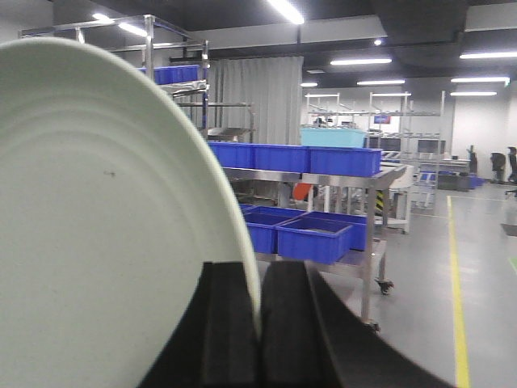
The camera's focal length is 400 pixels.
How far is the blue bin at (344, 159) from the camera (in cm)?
204.6
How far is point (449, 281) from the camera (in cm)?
332.6
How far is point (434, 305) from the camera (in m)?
2.873
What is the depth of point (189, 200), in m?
0.146
